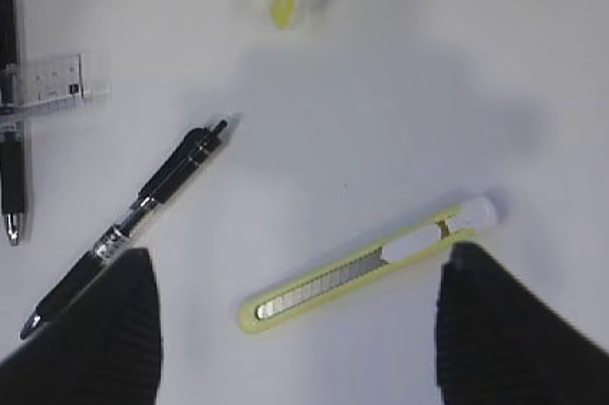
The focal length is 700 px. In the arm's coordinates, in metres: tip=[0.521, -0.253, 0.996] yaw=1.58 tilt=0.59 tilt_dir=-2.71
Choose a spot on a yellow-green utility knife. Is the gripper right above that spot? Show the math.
Yellow-green utility knife: at (369, 266)
Where the gripper would land: (406, 218)
Gap right in the picture ≈ -0.016 m
Gap up in the picture ≈ -0.021 m
Picture right, in the arm's axes = (cos(yaw), sin(yaw)) = (cos(1.58), sin(1.58)) = (-0.009, 1.000)
Picture up, in the arm's axes = (-sin(yaw), cos(yaw)) = (-1.000, -0.009)
Move = gap right × picture right + gap up × picture up = -0.016 × (-0.009, 1.000) + (-0.021) × (-1.000, -0.009) = (0.021, -0.016) m
Goal = tip + move = (0.521, -0.253) + (0.021, -0.016) = (0.542, -0.269) m
Distance to move = √(0.021² + (-0.016)²) = 0.026 m
Lined up (within 0.02 m)? 0.026 ≥ 0.02, so no
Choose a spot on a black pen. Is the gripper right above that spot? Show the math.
Black pen: at (125, 227)
Where the gripper would land: (406, 218)
Gap right in the picture ≈ -0.138 m
Gap up in the picture ≈ -0.005 m
Picture right, in the arm's axes = (cos(yaw), sin(yaw)) = (cos(1.58), sin(1.58)) = (-0.009, 1.000)
Picture up, in the arm's axes = (-sin(yaw), cos(yaw)) = (-1.000, -0.009)
Move = gap right × picture right + gap up × picture up = -0.138 × (-0.009, 1.000) + (-0.005) × (-1.000, -0.009) = (0.006, -0.138) m
Goal = tip + move = (0.521, -0.253) + (0.006, -0.138) = (0.527, -0.391) m
Distance to move = √(0.006² + (-0.138)²) = 0.138 m
Lined up (within 0.02 m)? 0.138 ≥ 0.02, so no
